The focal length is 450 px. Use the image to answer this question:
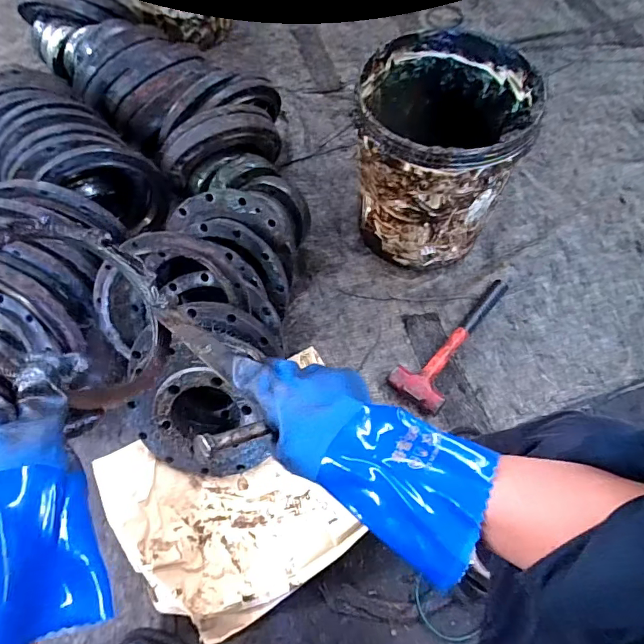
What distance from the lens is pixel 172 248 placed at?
66.5 cm

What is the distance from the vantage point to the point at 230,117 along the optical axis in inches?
31.00

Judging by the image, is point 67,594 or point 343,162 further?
point 343,162

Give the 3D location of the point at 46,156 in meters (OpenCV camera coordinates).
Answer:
(-0.451, -0.271, 0.744)

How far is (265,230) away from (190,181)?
0.701 feet

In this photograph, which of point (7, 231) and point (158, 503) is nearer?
point (7, 231)

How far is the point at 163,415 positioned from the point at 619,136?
3.627ft

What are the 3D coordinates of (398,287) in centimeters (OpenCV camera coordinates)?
(14.9, -6.8, 88.4)

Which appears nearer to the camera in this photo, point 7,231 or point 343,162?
point 7,231

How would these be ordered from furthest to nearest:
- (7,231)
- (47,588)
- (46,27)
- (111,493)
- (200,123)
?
(46,27)
(200,123)
(111,493)
(7,231)
(47,588)

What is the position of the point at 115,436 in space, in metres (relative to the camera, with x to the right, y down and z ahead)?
(-0.349, 0.193, 0.766)

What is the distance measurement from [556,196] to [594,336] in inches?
12.43

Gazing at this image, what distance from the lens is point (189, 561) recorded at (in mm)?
657

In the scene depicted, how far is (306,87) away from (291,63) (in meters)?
0.09

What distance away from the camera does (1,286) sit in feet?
2.14

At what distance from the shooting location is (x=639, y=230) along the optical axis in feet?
2.95

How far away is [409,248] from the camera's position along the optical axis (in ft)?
2.78

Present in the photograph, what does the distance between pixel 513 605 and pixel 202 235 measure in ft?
2.06

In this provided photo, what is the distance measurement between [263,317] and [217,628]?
45.3 centimetres

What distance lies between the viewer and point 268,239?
2.480 feet

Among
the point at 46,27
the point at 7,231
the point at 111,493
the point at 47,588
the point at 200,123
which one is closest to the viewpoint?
the point at 47,588

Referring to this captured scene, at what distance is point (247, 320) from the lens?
0.69 meters

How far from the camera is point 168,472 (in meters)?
0.72
